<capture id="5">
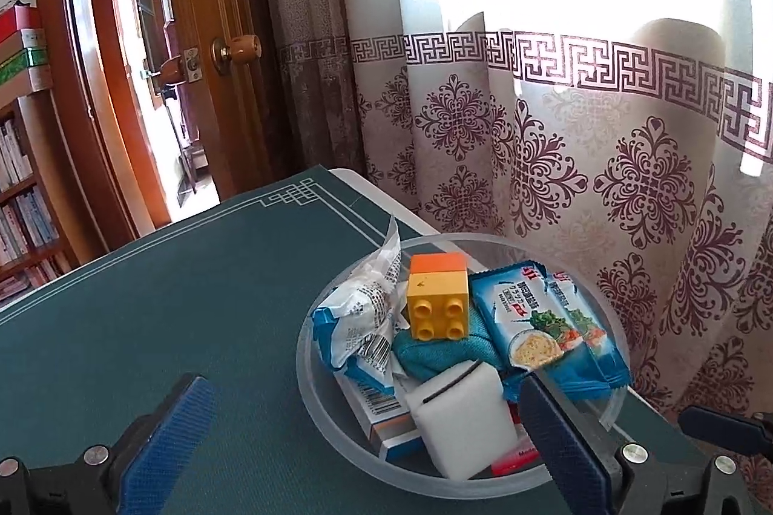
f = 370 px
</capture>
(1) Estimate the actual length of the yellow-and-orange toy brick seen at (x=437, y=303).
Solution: about 4.8 cm
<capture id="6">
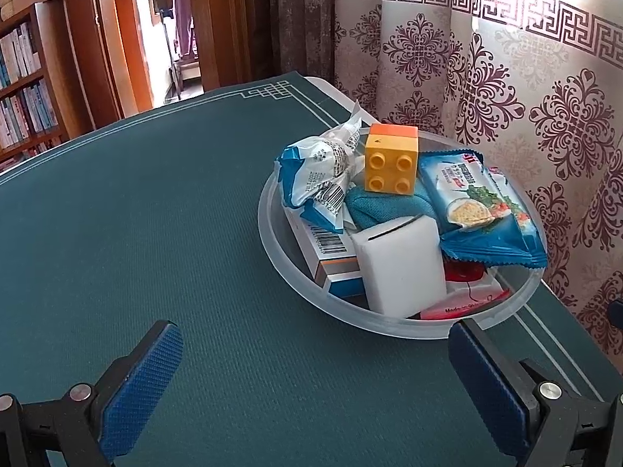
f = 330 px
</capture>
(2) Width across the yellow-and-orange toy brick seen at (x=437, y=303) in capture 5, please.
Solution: about 3.1 cm
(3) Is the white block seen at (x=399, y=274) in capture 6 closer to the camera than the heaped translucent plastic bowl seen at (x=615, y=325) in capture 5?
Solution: yes
